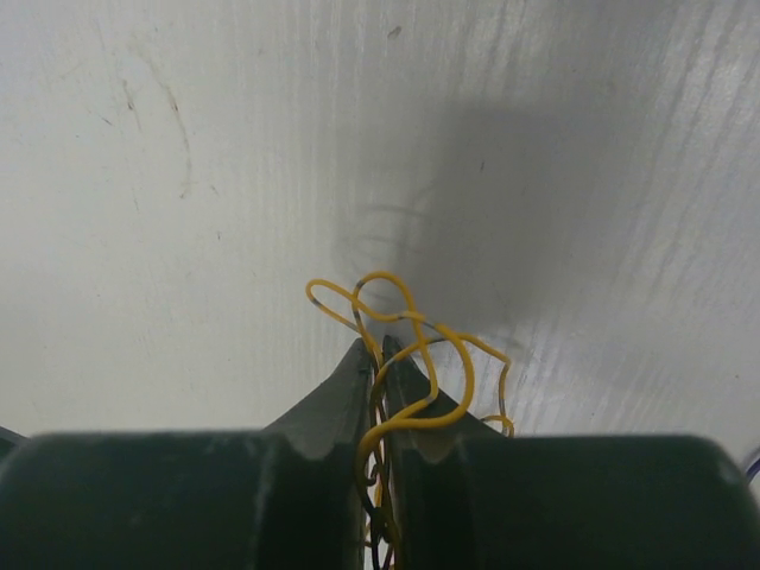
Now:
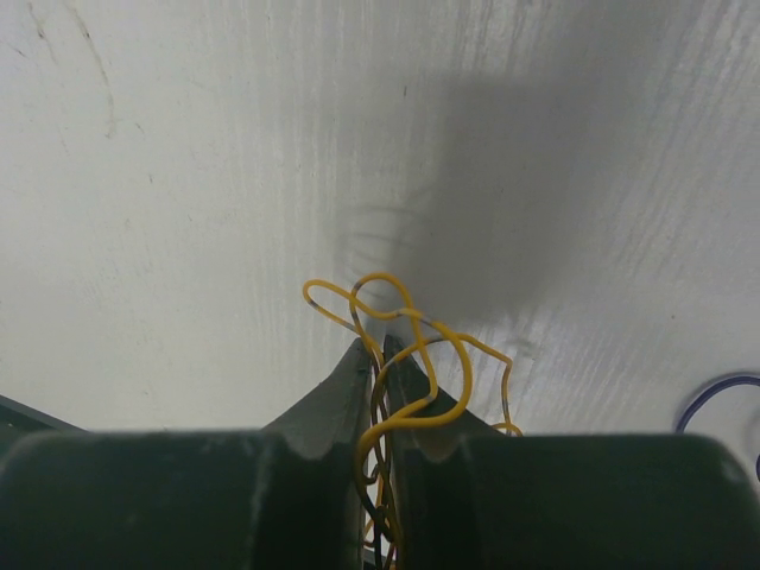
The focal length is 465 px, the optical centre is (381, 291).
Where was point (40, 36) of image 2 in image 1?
[130, 107]
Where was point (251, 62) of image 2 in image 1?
[334, 135]
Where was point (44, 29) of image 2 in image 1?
[135, 102]
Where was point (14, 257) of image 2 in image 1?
[67, 305]
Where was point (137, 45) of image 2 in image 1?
[223, 117]
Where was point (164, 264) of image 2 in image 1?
[221, 316]
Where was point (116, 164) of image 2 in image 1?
[186, 222]
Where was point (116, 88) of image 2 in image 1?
[197, 154]
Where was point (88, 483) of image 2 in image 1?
on the gripper
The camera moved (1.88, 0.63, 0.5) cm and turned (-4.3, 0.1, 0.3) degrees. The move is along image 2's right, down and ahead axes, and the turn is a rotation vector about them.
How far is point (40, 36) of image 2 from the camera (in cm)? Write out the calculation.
Match in image 1: (130, 107)
Lens distortion: small
Without the rotation = (130, 107) rotated by (4.3, -0.1, -0.3) degrees = (119, 67)
Disparity in x = 119 - 40 = 79 px
Pixels from centre = 119 - 381 = -262 px
Depth = (focal length × move right - pixels from centre × move ahead) / disparity = (465 × 1.88 - (-262) × 0.5) / 79 = (874.2 - (-131)) / 79 = 1005.2 / 79 = 12.7 cm
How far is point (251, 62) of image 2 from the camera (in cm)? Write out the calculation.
Match in image 1: (334, 135)
Lens distortion: small
Without the rotation = (334, 135) rotated by (4.3, -0.1, -0.3) degrees = (331, 95)
Disparity in x = 331 - 251 = 80 px
Pixels from centre = 331 - 381 = -50 px
Depth = (focal length × move right - pixels from centre × move ahead) / disparity = (465 × 1.88 - (-50) × 0.5) / 80 = (874.2 - (-25)) / 80 = 899.2 / 80 = 11.2 cm
